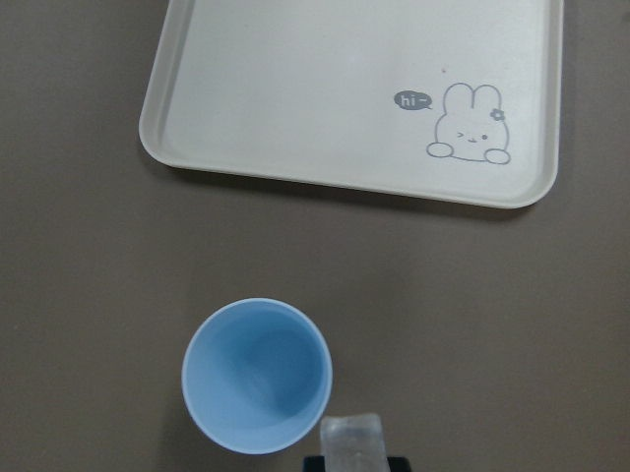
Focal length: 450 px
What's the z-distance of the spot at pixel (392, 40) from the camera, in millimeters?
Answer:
Around 360 millimeters.
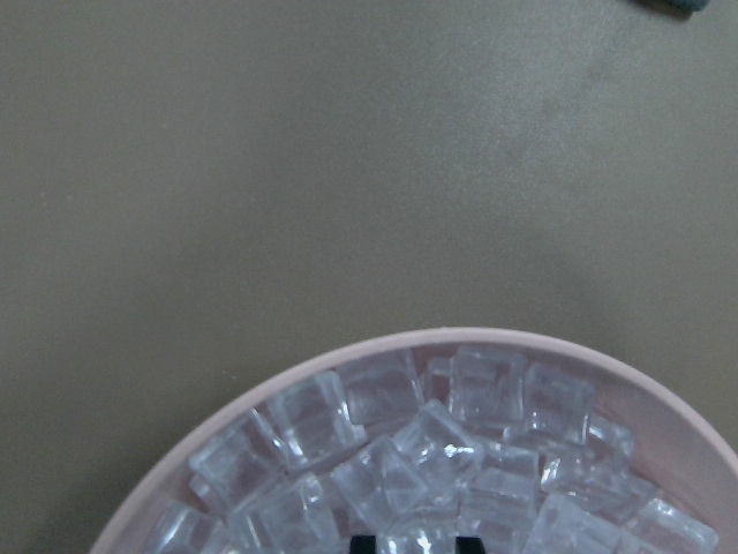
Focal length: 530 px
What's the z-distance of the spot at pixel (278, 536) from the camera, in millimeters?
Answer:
Around 166 millimeters.
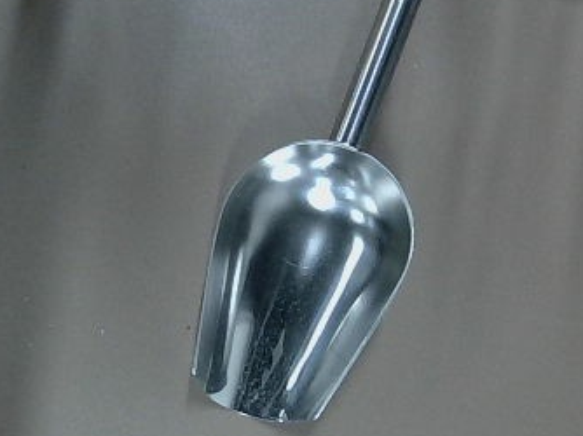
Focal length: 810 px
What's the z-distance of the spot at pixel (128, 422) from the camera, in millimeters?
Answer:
Around 412 millimeters.
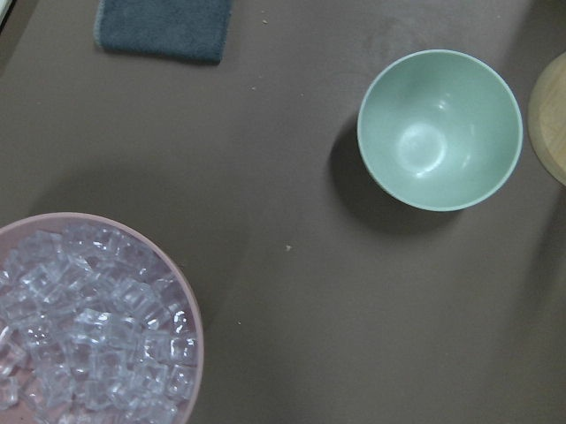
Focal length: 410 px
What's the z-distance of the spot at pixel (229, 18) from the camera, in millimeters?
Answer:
Around 397 millimeters.
